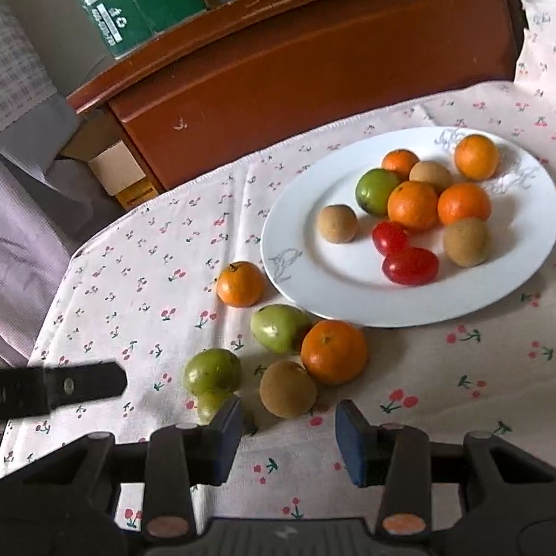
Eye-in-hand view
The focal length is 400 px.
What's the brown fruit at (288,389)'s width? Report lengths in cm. About 2.9cm.
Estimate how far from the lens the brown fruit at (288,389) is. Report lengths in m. About 0.187m.
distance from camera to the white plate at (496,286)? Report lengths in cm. About 18.4cm.
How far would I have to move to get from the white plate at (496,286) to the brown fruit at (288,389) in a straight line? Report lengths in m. About 0.116m.
